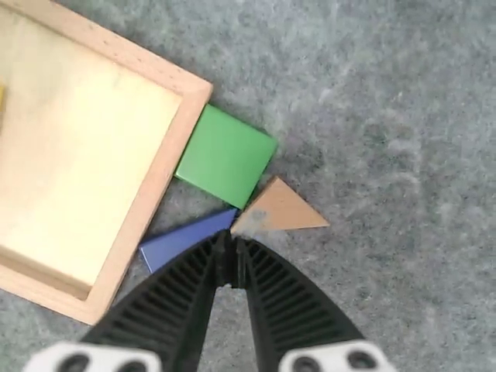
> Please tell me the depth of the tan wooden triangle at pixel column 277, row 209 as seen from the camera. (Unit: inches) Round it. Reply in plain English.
Seen from the camera, the tan wooden triangle at pixel column 277, row 209 lies at a depth of 7 inches.
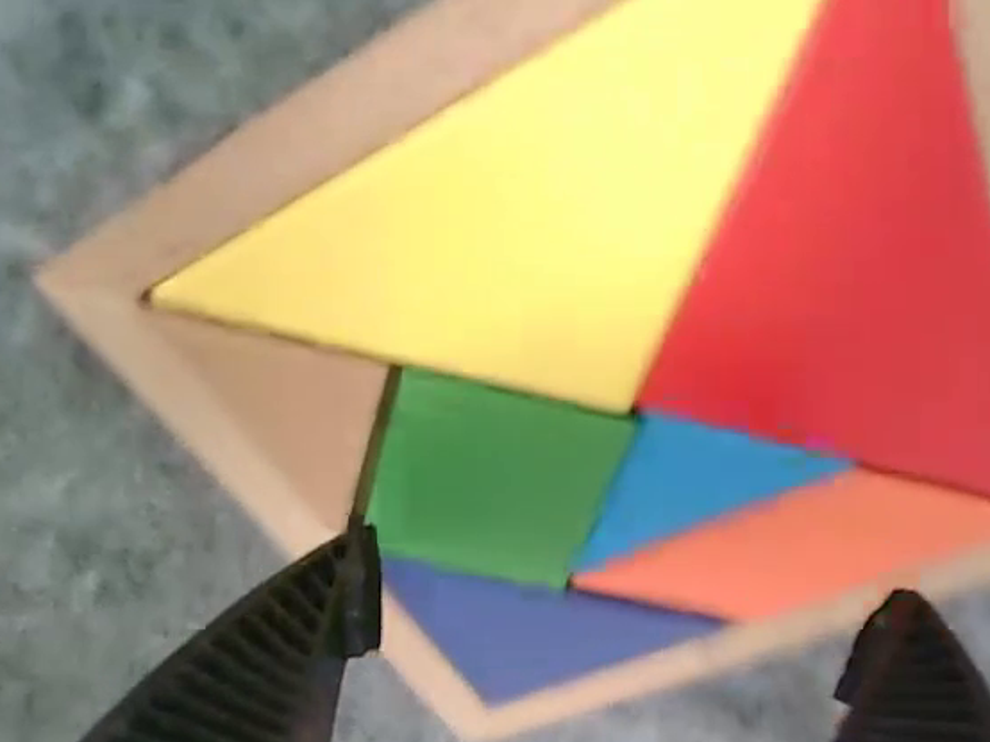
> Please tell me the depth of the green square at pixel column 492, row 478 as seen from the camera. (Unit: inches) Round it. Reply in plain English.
Seen from the camera, the green square at pixel column 492, row 478 lies at a depth of 5 inches.
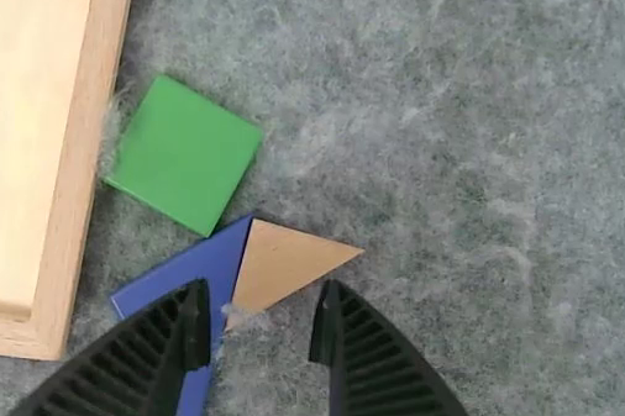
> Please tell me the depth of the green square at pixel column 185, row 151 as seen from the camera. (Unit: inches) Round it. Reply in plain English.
Seen from the camera, the green square at pixel column 185, row 151 lies at a depth of 6 inches.
